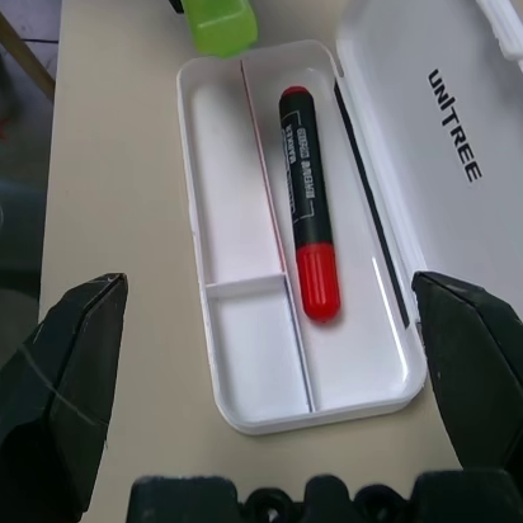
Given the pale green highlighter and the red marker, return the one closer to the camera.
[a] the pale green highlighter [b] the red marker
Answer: a
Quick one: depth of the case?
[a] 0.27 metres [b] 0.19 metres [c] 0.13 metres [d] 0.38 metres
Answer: b
